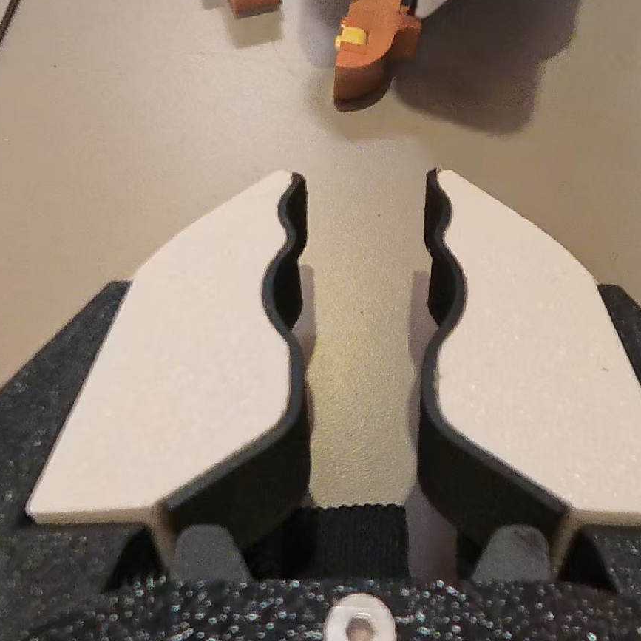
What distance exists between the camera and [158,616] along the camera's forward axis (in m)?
0.06

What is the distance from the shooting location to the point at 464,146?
185 mm

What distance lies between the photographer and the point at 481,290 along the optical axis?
0.296 feet

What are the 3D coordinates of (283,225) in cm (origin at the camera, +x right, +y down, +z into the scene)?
(-0.6, -1.8, 10.6)

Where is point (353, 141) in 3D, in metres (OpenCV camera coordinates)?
(0.011, -0.059, 0.185)

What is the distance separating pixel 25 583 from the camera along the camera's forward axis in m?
0.06

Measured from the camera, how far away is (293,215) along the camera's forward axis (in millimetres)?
116

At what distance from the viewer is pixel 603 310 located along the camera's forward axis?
8.6 centimetres

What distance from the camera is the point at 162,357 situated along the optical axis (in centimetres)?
8.4

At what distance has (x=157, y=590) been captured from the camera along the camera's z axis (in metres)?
0.06

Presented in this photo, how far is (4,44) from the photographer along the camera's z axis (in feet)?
0.64
